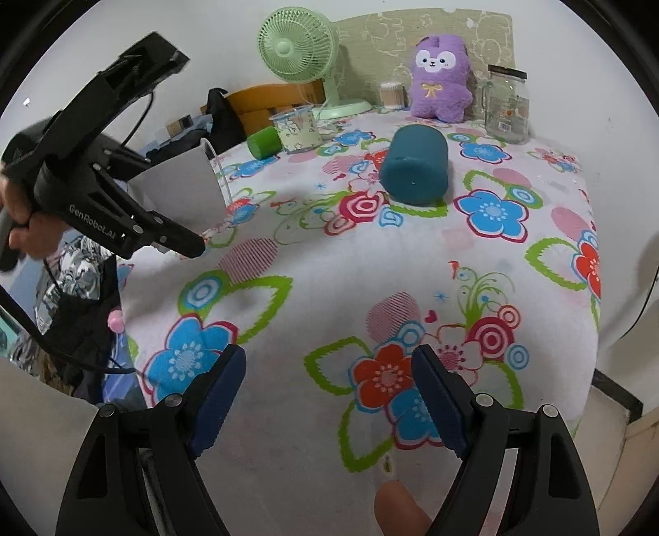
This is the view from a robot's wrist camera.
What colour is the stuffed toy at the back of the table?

Purple, with a white face

Give the 3D distance separating the purple plush at 440,78 and the spot at pixel 356,193. [metres] Use a full sentence.

The actual distance between the purple plush at 440,78 and the spot at pixel 356,193 is close to 0.369 m.

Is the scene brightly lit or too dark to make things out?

Brightly lit

What's the camera depth reading for the teal cylinder at 414,164 (metres)? Use a full sentence.

The depth of the teal cylinder at 414,164 is 0.191 m.

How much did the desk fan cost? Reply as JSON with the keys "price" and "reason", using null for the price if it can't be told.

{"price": null, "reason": "The photo doesn't show what the fan cost."}

